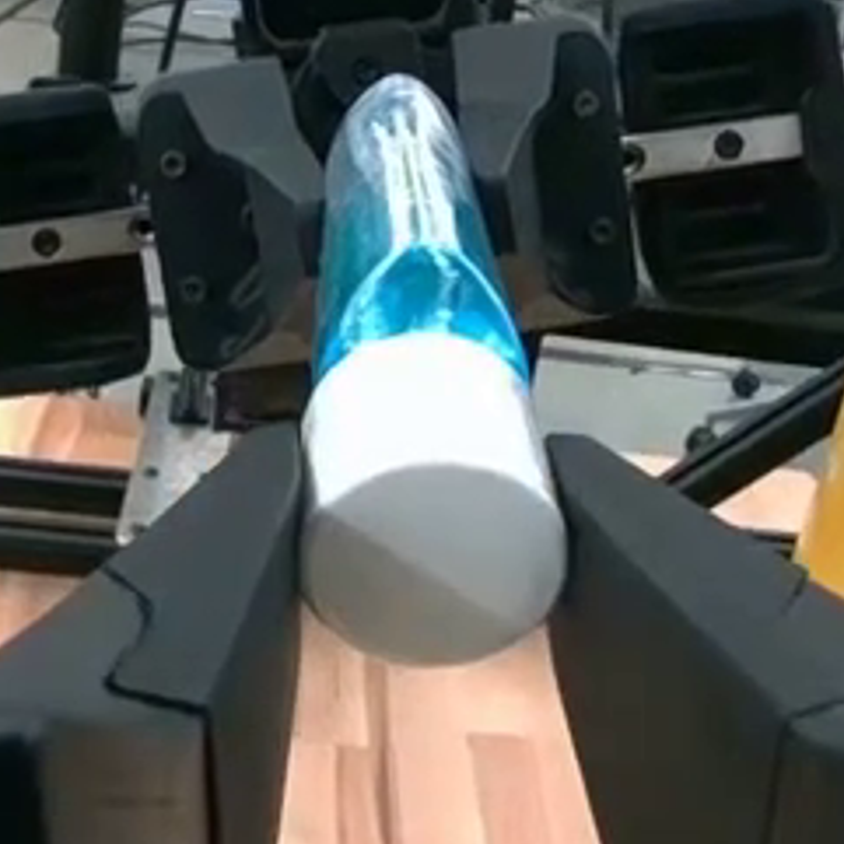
Is the white cap at pixel <432, 572> or is the blue tube at pixel <411, 267> the farther one from the camera? Tell me briefly.
That would be the blue tube.
If you measured the white cap at pixel <432, 572> with a tape, what would you get along its longest side, in cm? No need to be exact. Tell me briefly.
Best guess, 3 cm.
The white cap at pixel <432, 572> width, in cm? No need to be exact. Tell me briefly.
My estimate is 2 cm.
